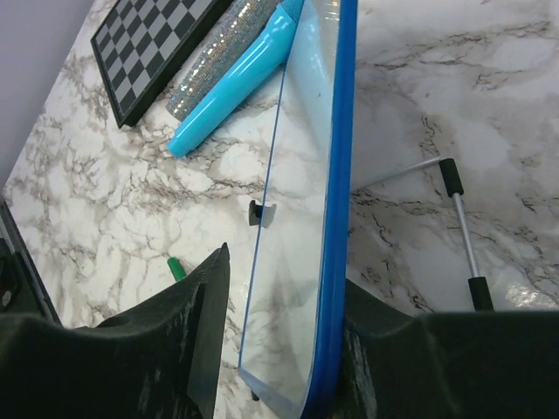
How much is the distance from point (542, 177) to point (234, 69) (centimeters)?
I'd say 29.5 centimeters.
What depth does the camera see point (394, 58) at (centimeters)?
It's 29.8 centimeters away.
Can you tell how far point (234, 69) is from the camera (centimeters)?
Maybe 36.7 centimeters.
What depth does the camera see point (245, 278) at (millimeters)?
I'd say 328 millimeters.
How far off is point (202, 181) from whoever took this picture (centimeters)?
Around 40.4 centimeters.
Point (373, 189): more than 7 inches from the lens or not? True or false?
true
